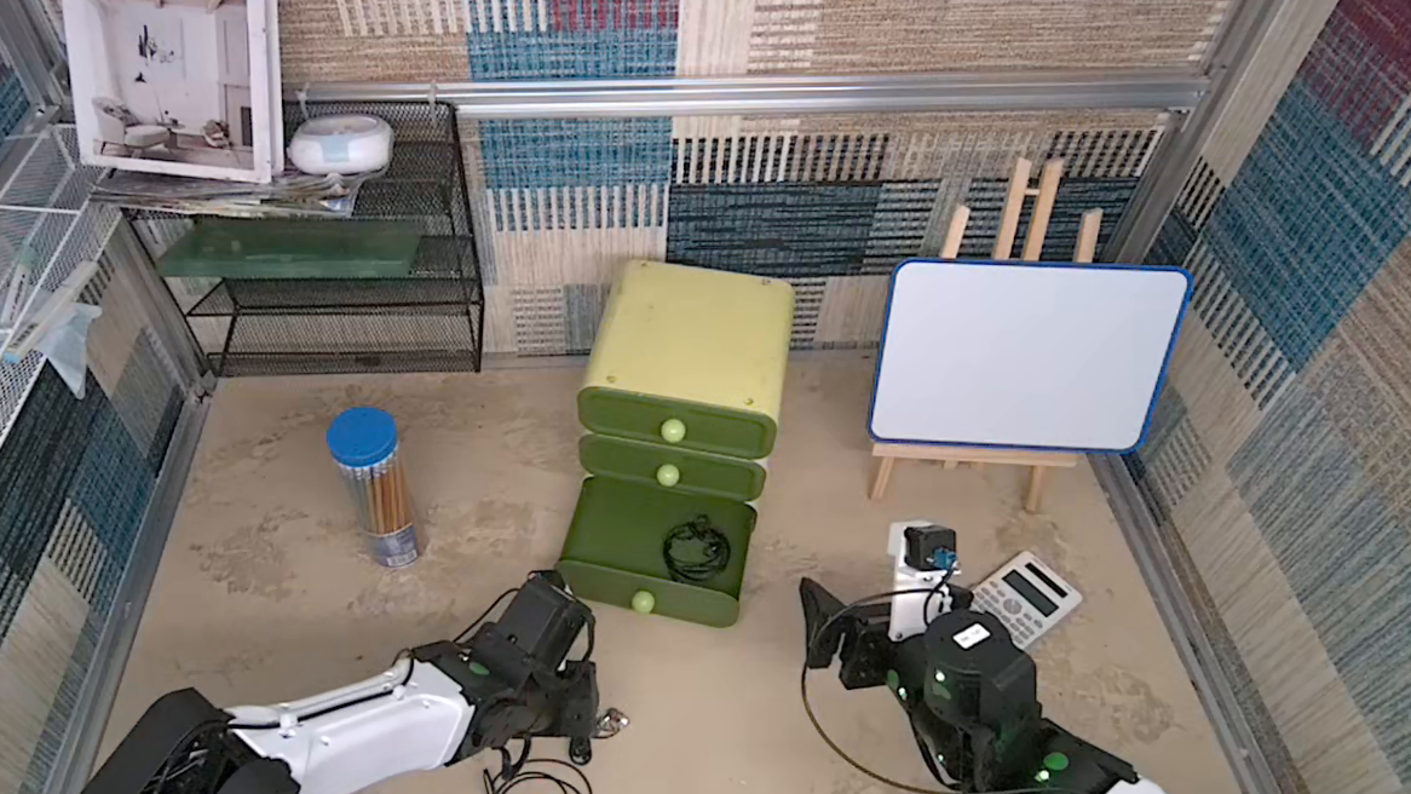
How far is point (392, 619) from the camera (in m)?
1.00
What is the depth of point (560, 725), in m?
0.81
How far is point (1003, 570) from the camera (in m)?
1.01
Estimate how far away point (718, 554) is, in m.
1.02
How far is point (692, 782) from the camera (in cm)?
88.1
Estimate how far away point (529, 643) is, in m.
0.71
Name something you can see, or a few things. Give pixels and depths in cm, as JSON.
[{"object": "black earphones large loop", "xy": [669, 540], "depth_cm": 103.5}, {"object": "black earphones round coil", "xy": [694, 548], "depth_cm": 103.3}, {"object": "small whiteboard on easel", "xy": [983, 361], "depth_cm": 99.6}, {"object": "green sheet on shelf", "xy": [200, 252], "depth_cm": 102.2}, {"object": "green three-drawer cabinet", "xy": [679, 400], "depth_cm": 88.8}, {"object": "blue-lid pencil canister", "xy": [363, 442], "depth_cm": 88.7}]
